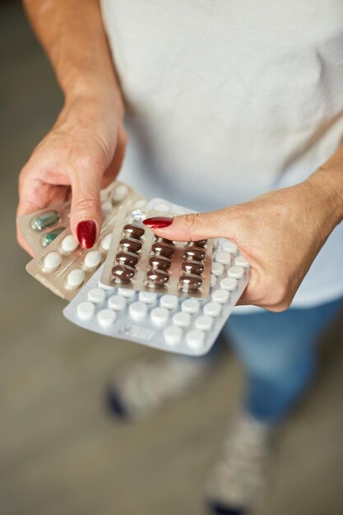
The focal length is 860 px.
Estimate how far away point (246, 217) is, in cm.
85.0
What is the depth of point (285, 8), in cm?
83.0
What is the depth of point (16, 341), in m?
1.57
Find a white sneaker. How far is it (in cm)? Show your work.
Location: (241, 468)
Opposite edges: (226, 514), (257, 420)
Apparent size = sqrt((257 - 226)**2 + (514 - 420)**2) = 99 px
Real size ~ 16.0 cm
Depth = focal length * real size / apparent size = 860 * 16.0 / 99 = 139.0 cm
